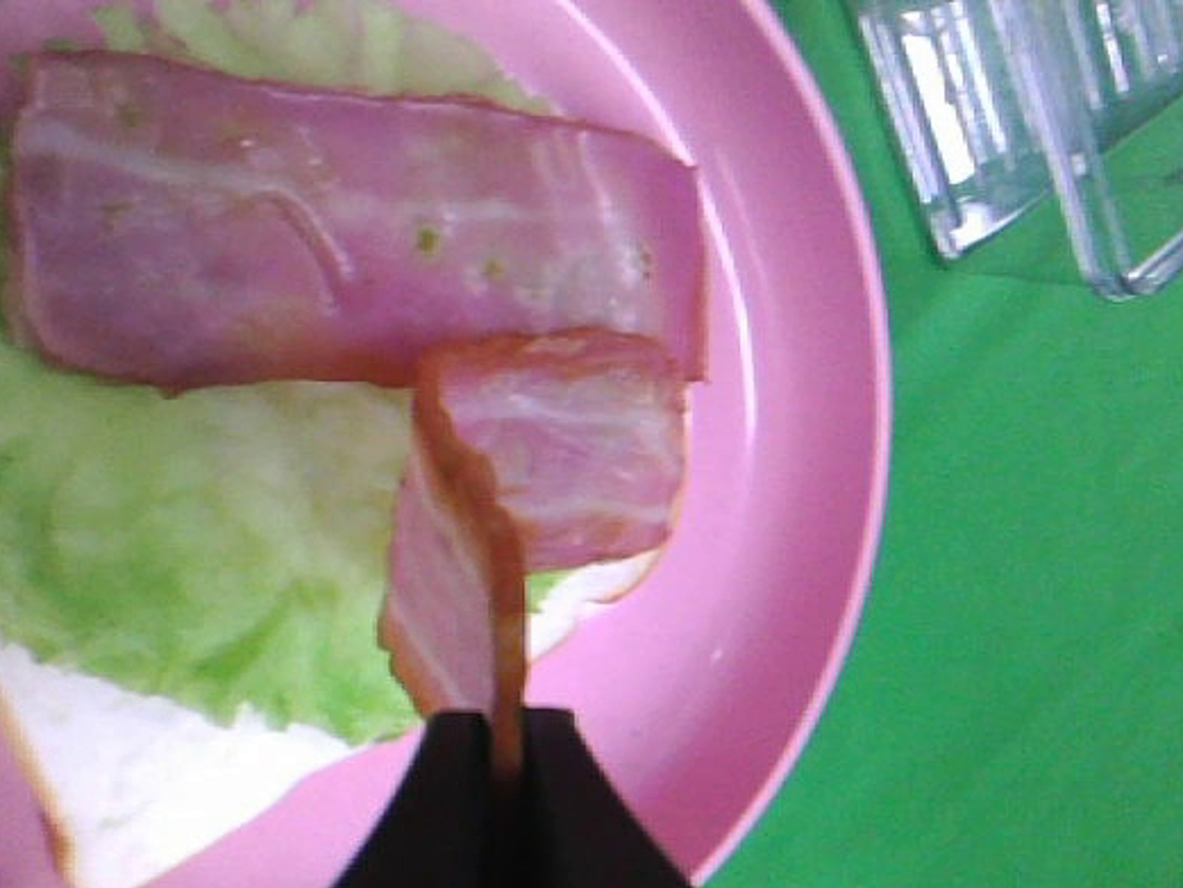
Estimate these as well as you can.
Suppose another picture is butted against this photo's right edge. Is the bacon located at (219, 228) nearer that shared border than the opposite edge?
no
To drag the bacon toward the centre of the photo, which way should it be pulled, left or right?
right
